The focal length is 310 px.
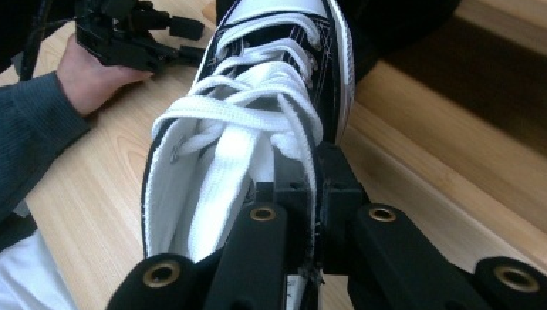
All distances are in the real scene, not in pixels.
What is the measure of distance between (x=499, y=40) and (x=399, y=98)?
118mm

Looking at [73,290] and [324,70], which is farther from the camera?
[73,290]

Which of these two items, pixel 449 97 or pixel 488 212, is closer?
pixel 488 212

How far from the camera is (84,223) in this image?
32.8 cm

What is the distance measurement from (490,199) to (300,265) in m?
0.237

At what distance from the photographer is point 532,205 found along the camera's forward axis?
0.808ft

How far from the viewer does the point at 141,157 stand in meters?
0.347

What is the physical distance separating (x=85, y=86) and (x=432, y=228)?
0.375m

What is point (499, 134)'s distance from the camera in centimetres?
27.3

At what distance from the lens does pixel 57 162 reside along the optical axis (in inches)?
14.51

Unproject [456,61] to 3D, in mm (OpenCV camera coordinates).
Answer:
(186, -94, 310)

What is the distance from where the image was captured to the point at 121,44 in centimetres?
30.6

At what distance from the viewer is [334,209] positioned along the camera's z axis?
0.079 m

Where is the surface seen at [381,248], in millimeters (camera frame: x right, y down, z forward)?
(22, 19, 62)

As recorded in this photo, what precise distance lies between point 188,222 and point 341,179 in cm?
6.5

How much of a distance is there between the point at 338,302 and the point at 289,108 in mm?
210

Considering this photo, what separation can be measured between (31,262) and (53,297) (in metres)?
0.053

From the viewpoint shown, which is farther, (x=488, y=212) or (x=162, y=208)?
(x=488, y=212)

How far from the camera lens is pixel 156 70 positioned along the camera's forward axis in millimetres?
332

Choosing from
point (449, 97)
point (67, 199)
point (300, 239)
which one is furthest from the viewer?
point (67, 199)

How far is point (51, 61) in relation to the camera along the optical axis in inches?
17.52

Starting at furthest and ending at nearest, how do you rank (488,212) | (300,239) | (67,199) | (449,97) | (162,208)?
(67,199) → (449,97) → (488,212) → (162,208) → (300,239)

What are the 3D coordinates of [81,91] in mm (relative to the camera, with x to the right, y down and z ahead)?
(-212, -70, 339)
